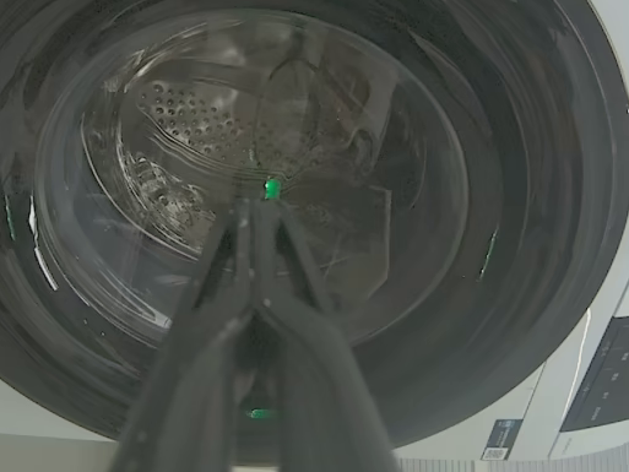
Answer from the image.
Tell me if the spot at (x=131, y=309) is beyond 0.23 metres from the camera.
Yes.
Tell me if the spot at (x=440, y=60) is beyond 0.2 metres from the camera.
Yes.
Tell me if the spot at (x=44, y=103) is beyond 0.8 metres from the camera.
No.
Tell me if the spot at (x=32, y=226) is beyond 0.7 metres from the camera.
No.
Tell me if the spot at (x=156, y=291) is beyond 0.3 metres from the camera.
Yes.
